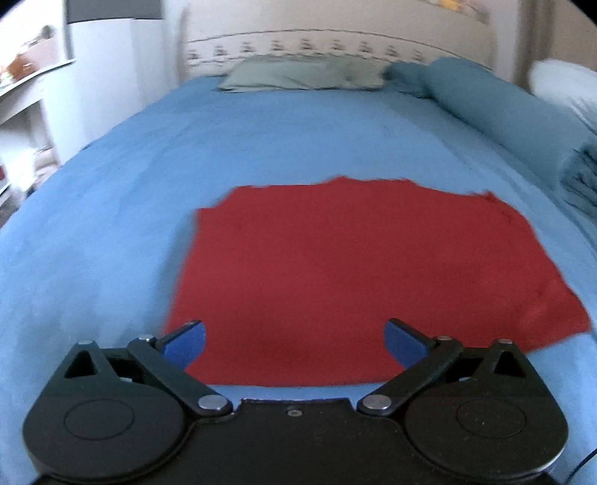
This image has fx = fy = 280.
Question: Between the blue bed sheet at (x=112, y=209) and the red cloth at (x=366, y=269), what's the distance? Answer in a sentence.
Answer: I get 14.7 inches.

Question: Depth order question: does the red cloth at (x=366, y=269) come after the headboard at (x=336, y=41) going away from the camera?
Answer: No

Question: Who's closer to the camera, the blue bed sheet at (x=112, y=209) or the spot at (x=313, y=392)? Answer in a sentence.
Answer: That would be the spot at (x=313, y=392).

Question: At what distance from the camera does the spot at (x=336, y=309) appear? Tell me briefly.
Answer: Close to 9.3 inches.

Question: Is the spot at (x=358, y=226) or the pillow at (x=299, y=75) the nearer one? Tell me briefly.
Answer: Should be the spot at (x=358, y=226).

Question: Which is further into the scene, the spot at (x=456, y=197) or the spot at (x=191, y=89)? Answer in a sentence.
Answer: My answer is the spot at (x=191, y=89).

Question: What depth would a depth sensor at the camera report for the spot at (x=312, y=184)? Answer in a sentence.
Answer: The depth is 15.7 inches.

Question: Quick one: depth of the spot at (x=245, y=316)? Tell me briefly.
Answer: Roughly 9.1 inches.

